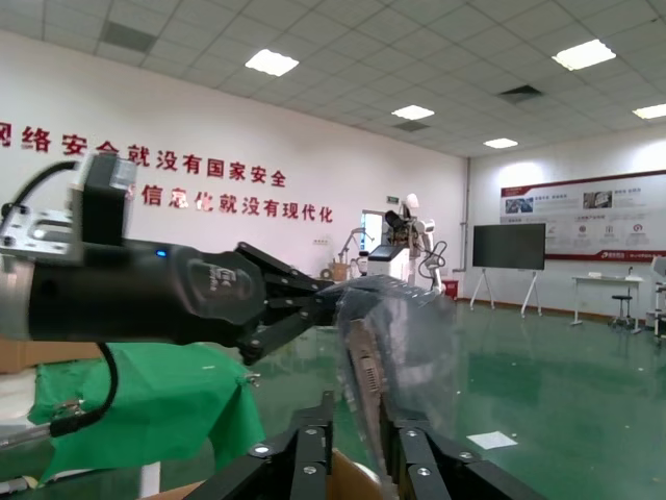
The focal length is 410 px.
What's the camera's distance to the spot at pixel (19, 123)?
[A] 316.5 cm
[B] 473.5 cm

B

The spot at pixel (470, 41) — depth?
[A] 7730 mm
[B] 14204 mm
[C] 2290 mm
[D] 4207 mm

D

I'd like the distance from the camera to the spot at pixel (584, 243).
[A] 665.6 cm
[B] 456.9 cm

A

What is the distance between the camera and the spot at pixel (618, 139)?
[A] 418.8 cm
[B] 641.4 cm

B

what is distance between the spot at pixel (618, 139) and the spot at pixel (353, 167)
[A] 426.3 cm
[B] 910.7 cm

A

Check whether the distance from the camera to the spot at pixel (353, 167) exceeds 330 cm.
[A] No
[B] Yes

B

